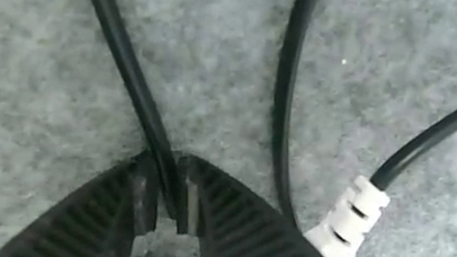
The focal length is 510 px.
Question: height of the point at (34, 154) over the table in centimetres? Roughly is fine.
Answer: 0 cm.

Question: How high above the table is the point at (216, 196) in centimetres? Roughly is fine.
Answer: 2 cm.

